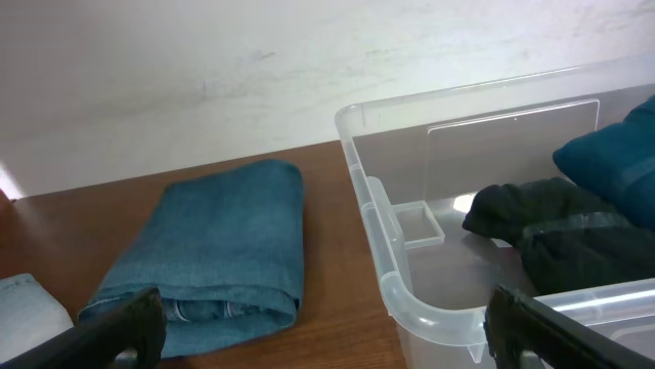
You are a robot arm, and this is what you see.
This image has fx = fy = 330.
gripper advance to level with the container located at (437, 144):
29 cm
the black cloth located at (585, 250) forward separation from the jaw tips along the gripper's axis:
14 cm
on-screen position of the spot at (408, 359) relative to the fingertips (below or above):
below
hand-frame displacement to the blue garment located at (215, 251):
left by 11 cm / down by 12 cm / forward by 19 cm
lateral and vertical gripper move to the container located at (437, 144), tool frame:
right by 12 cm / down by 5 cm
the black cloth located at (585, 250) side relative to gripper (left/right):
right
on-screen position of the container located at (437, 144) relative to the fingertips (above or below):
above
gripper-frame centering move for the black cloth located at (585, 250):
right by 20 cm / down by 9 cm
